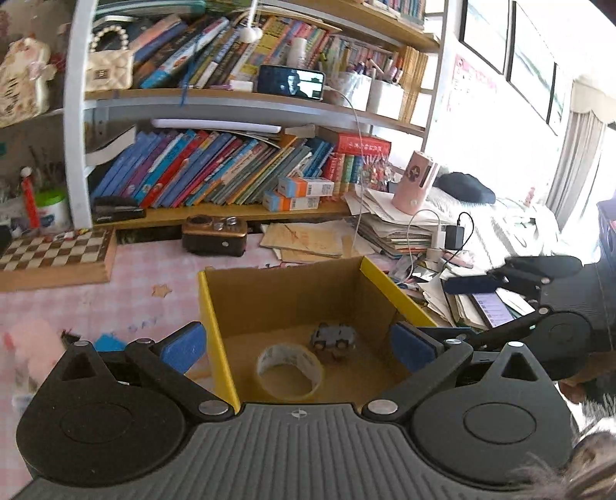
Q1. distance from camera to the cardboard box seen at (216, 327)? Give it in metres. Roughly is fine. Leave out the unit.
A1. 0.25

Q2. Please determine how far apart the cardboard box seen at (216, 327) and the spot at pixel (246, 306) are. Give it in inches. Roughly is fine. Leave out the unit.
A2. 5

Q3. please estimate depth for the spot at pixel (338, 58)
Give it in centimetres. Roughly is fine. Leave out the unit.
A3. 57

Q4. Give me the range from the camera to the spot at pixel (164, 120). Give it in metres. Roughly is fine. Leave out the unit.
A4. 0.51

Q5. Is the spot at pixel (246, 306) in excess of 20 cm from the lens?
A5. yes

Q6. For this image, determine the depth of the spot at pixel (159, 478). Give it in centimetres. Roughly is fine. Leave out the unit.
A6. 4

